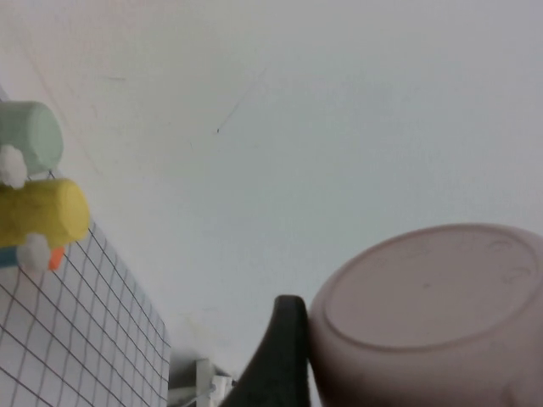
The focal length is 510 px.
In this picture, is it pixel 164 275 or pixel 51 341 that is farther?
pixel 164 275

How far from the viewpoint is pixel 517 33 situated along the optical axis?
547 millimetres

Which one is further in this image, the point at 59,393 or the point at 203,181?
the point at 203,181

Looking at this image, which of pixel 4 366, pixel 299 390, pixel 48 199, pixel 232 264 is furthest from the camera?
pixel 232 264

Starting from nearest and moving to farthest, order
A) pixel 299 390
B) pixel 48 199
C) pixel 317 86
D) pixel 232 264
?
pixel 299 390
pixel 48 199
pixel 317 86
pixel 232 264

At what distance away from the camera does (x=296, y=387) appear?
0.274ft

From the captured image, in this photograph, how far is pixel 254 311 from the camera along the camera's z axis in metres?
0.826

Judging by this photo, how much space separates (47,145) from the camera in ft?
1.082

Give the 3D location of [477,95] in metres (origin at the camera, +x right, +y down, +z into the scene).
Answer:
(0.231, -0.129, 0.591)

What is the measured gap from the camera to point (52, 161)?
33.4 cm

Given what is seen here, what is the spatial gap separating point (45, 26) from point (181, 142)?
0.191m

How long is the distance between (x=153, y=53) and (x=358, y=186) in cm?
29.7

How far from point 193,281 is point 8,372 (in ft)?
1.142

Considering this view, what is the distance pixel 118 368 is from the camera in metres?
0.673

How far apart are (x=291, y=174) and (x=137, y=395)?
37.6 centimetres

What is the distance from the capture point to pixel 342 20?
0.544m

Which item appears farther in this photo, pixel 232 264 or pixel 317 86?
pixel 232 264

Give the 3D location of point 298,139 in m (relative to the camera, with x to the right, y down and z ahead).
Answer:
(0.030, -0.084, 0.625)

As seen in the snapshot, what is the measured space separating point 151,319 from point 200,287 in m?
0.104

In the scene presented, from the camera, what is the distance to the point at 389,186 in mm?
670

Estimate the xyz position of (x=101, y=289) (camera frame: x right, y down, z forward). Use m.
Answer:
(-0.217, 0.102, 0.654)

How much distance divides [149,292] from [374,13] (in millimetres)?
517

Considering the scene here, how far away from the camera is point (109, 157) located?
64.3cm
